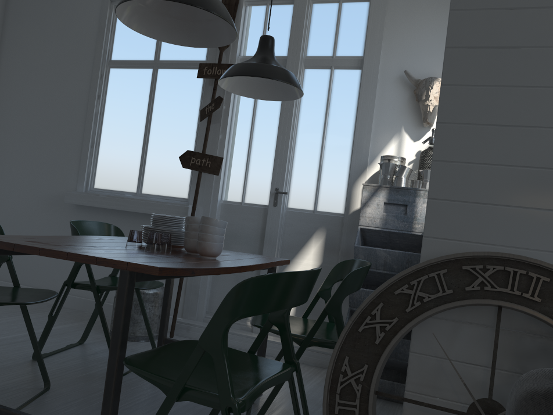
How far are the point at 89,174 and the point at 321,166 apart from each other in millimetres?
2562

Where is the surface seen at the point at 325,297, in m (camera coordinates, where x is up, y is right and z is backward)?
(-0.57, 0.31, -3.26)

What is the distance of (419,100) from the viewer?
4.21 meters

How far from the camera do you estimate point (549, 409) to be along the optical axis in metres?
1.34

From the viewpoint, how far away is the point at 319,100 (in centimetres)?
472

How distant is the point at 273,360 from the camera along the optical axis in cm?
216

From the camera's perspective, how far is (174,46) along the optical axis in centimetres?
532

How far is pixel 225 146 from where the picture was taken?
16.3ft

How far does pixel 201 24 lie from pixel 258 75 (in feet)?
2.12

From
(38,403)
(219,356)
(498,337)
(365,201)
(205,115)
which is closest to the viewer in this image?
(219,356)

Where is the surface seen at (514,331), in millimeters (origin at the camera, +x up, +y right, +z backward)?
(-446, 858, -1841)

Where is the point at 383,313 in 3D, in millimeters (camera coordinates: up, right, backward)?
(-398, 402, -1925)

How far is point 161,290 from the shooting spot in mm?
4520

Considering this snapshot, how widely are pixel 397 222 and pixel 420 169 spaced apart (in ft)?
2.17

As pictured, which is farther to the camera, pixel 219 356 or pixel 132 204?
pixel 132 204

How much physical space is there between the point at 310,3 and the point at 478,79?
10.5 feet

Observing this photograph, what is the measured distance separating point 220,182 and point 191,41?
200 centimetres

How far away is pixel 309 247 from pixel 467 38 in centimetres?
287

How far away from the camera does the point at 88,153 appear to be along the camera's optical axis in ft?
18.1

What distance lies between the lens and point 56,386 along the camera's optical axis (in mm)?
3133

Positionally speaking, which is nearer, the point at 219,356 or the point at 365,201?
the point at 219,356

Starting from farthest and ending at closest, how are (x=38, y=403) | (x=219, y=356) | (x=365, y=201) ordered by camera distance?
(x=365, y=201) → (x=38, y=403) → (x=219, y=356)

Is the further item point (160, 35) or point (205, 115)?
point (205, 115)
